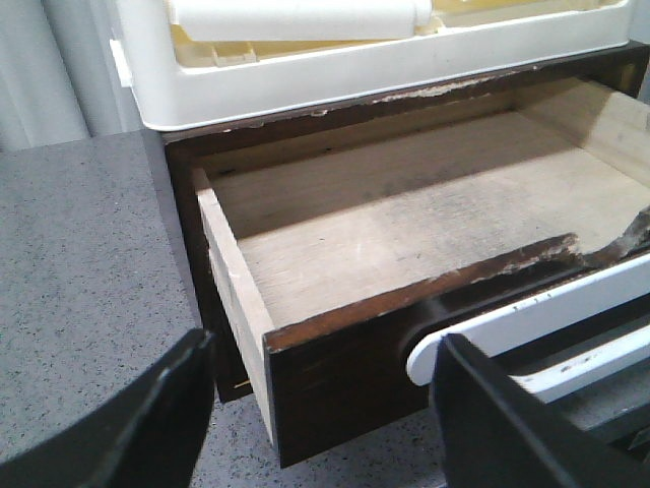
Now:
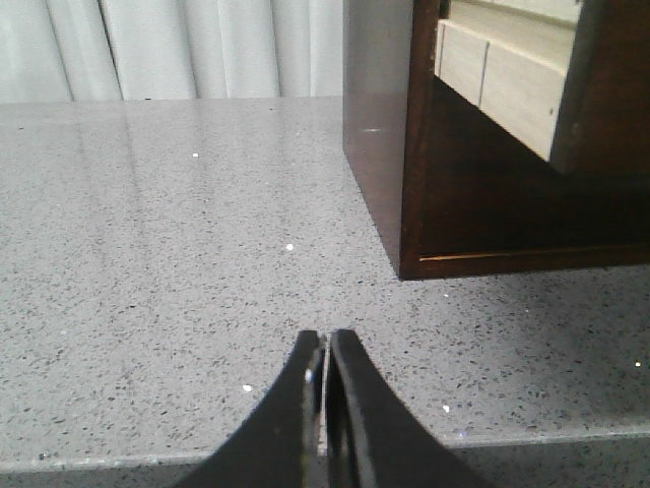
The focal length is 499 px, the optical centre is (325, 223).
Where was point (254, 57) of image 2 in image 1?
[51, 103]
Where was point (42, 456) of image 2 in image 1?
out of view
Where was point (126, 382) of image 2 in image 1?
out of view
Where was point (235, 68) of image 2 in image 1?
[32, 116]
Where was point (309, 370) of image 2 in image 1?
on the gripper
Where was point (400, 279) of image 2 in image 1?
[222, 401]
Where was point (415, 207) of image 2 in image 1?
[221, 360]
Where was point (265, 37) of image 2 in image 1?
[59, 82]
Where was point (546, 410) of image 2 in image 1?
out of view
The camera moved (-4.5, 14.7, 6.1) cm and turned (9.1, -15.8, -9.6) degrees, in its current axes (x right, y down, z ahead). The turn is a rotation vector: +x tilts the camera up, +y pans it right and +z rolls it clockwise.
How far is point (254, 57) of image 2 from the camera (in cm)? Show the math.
Match in image 1: (51, 103)
Lens distortion: small
With the camera's turn undone = (51, 103) rotated by (-9.1, 15.8, 9.6) degrees = (229, 164)
Parallax in y = 164 - 57 = 107 px
Pixels from centre = 164 - 223 = -59 px
Depth = (focal length * move down - pixels from centre * move ahead) / parallax = (499 * 14.7 - (-59) * 6.1) / 107 = (7335.3 - (-359.9)) / 107 = 7695.2 / 107 = 71.9 cm
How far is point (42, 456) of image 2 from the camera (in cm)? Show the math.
Match in image 1: out of view, so can't triangulate
Depth by eye: about 18.8 cm
